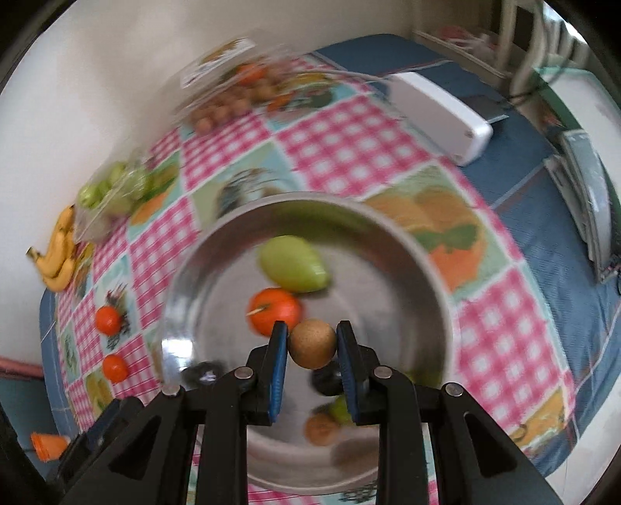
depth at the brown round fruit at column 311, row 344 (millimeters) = 108
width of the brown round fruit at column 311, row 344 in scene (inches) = 1
